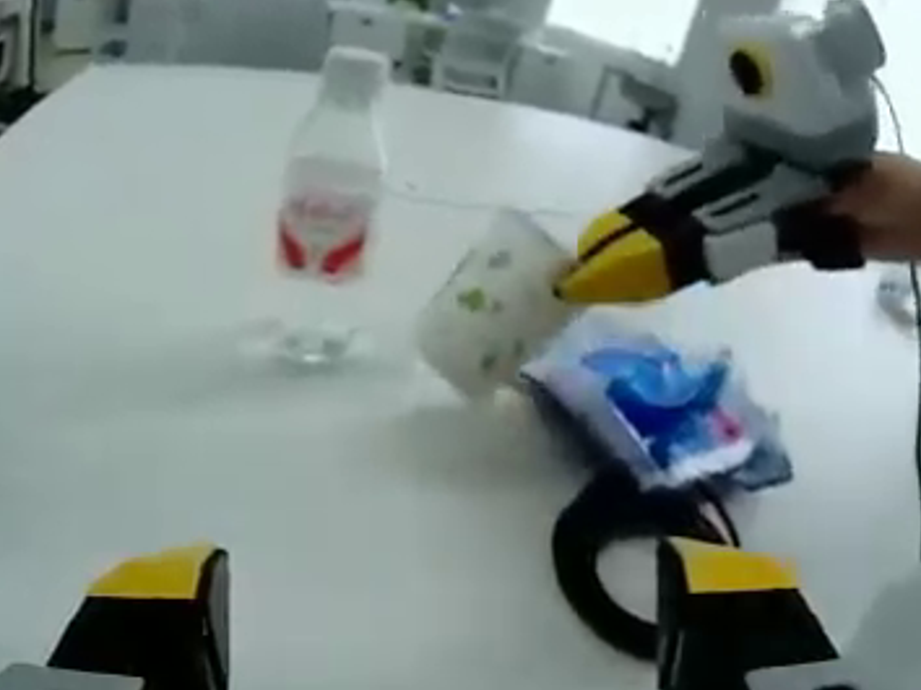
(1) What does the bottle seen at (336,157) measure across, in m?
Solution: 0.049 meters wide.
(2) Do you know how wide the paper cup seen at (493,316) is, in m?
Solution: roughly 0.055 meters
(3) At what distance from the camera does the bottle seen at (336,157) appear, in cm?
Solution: I'd estimate 25.7 centimeters.
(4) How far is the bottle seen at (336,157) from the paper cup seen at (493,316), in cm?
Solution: Close to 10.6 centimeters.
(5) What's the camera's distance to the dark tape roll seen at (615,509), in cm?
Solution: Somewhere near 27.0 centimeters.
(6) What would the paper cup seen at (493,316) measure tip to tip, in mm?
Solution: About 83 millimeters.
